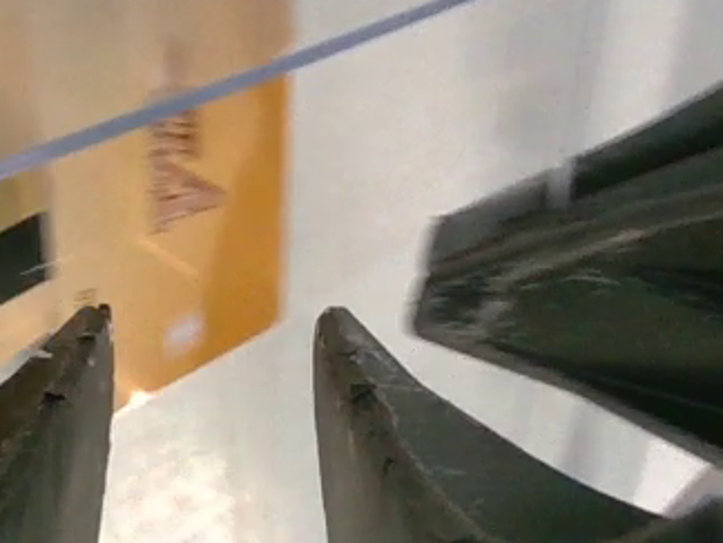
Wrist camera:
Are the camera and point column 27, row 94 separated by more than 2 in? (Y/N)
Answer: Y.
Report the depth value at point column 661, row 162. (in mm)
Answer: Approximately 158 mm.
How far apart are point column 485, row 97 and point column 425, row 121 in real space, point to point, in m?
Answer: Approximately 0.024 m.
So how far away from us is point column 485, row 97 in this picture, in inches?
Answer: Approximately 9.7 in.
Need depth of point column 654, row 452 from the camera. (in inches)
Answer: Approximately 19.4 in.
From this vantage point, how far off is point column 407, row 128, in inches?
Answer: Approximately 8.9 in.
